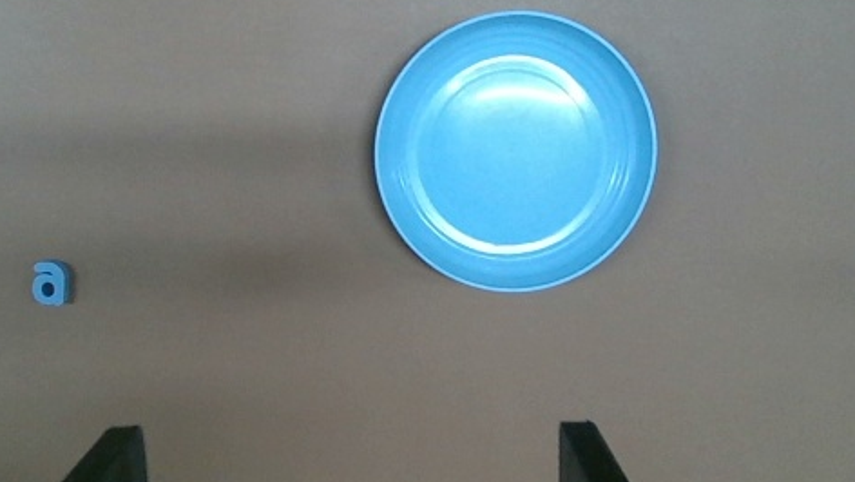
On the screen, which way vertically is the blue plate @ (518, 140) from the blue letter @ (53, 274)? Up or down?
Up
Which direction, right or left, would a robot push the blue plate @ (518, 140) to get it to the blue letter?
Left
